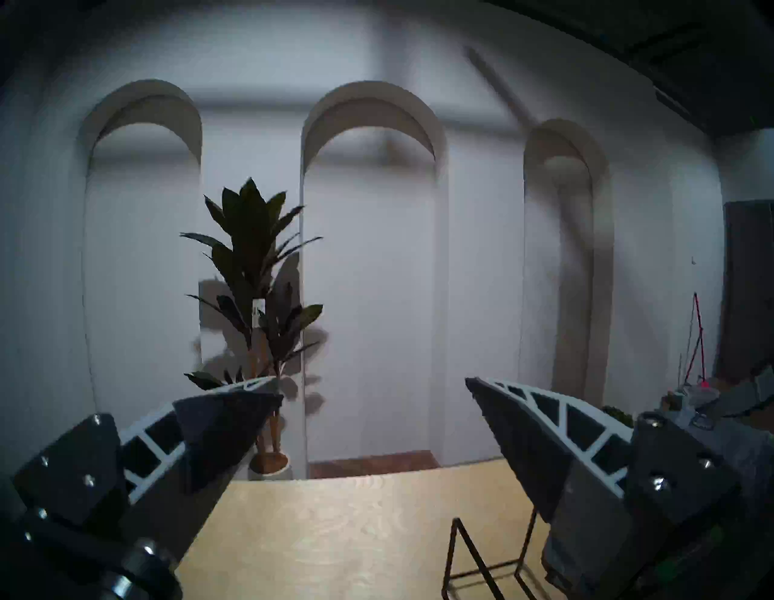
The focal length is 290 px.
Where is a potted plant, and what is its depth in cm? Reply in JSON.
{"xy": [254, 223], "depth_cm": 113.1}
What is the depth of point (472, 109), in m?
1.585
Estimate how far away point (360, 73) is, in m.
1.445
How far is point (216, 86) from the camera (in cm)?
130.1
